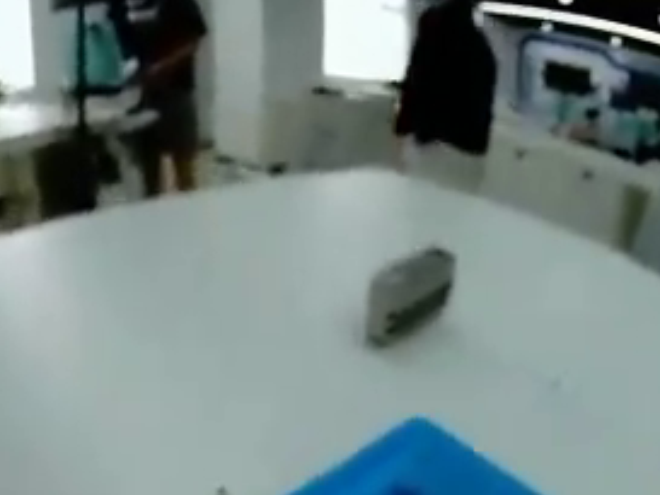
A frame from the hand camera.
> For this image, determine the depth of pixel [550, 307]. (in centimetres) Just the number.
61.0
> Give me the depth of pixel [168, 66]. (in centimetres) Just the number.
230.0
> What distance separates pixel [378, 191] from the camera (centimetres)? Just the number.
102.5
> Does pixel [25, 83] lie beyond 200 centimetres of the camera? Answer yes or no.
yes
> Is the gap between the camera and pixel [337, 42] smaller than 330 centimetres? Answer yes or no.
no
